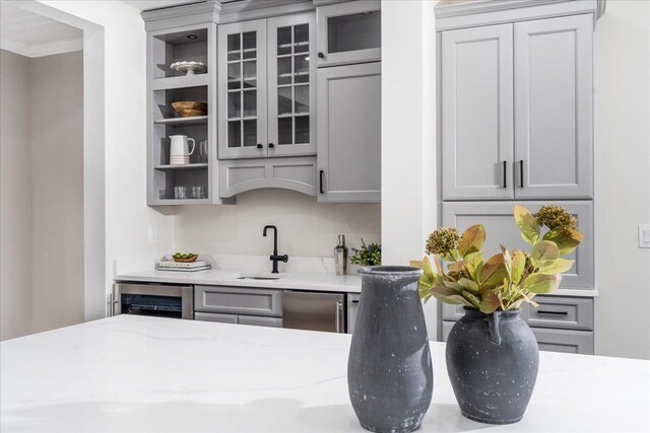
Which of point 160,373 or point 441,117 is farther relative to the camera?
point 441,117

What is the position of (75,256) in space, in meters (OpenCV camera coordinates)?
(-1.97, 0.31, 4.08)

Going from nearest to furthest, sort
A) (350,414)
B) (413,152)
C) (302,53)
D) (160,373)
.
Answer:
1. (350,414)
2. (160,373)
3. (413,152)
4. (302,53)

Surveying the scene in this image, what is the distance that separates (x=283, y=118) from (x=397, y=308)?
104 inches

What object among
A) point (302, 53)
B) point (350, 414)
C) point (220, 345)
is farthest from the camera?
point (302, 53)

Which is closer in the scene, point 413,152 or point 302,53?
point 413,152

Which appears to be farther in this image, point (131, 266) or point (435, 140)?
point (131, 266)

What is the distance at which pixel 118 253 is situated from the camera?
3.33m

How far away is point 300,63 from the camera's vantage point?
10.6 feet

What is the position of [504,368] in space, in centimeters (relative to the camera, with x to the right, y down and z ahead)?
(27, 23, 78)

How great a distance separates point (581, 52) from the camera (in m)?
2.63

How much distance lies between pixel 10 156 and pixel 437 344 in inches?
158

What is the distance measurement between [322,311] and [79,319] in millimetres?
2217

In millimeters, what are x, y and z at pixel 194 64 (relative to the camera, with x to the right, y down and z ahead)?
(-876, -1022, 3473)

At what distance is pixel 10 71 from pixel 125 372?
3.96 meters

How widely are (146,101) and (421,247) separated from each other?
2207 mm

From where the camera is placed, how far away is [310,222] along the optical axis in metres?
3.52

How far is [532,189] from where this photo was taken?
2.71 m

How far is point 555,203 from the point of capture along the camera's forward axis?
2697mm

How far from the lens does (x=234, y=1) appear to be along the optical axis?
3.36 metres

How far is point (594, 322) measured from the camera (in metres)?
2.61

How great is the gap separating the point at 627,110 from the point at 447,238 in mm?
2614

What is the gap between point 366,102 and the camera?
2.97 meters
